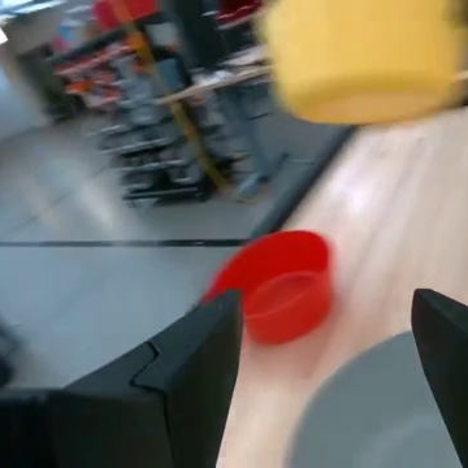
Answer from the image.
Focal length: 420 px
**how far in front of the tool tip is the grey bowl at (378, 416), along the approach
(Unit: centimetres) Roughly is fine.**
Looks like 10 cm.

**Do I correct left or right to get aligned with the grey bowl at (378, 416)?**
That's right.

